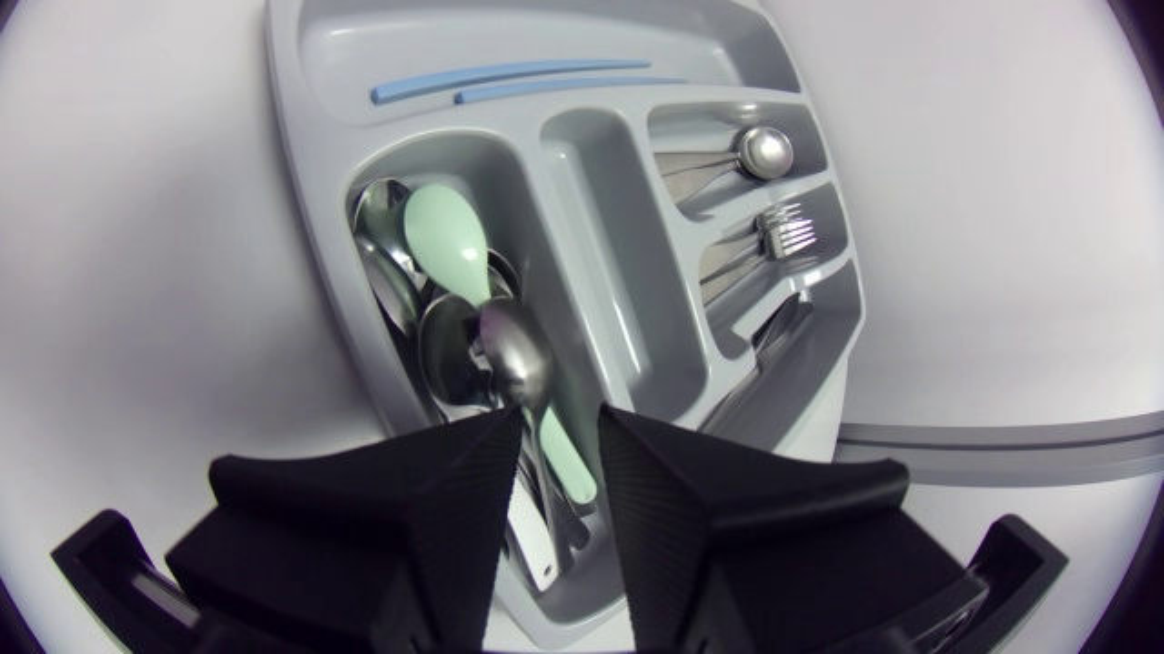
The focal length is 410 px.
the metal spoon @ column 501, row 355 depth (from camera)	13.2 cm
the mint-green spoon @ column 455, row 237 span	4.3 cm
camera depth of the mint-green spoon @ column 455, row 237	13.0 cm
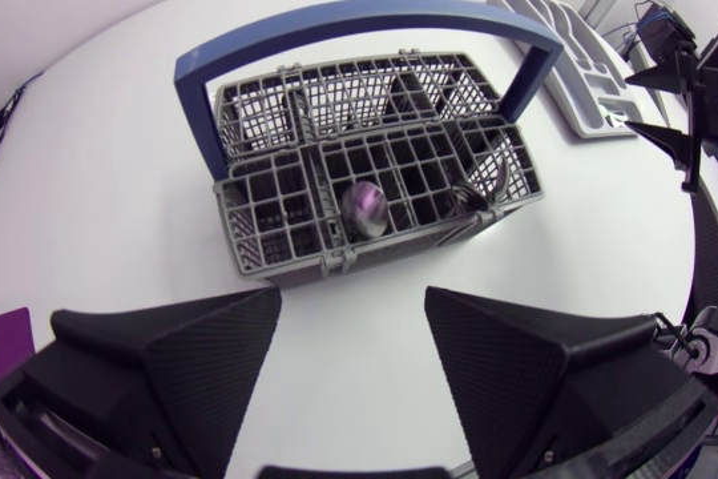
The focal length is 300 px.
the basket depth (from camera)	18.2 cm
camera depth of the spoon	15.2 cm
